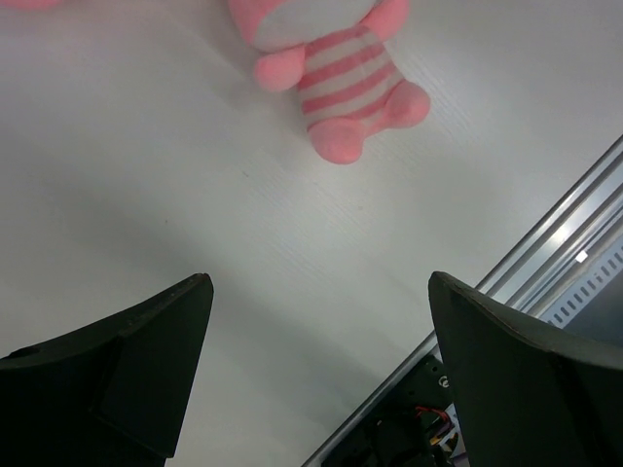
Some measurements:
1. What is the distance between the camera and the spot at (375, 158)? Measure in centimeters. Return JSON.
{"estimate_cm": 36.6}
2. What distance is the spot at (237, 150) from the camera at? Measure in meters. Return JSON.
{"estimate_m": 0.343}
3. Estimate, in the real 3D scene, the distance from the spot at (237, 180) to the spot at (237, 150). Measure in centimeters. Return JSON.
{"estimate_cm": 2.7}
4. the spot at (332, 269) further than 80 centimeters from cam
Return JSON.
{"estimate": false}
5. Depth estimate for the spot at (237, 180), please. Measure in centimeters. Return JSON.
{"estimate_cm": 35.1}
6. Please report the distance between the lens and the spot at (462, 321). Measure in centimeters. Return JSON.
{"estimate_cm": 11.3}
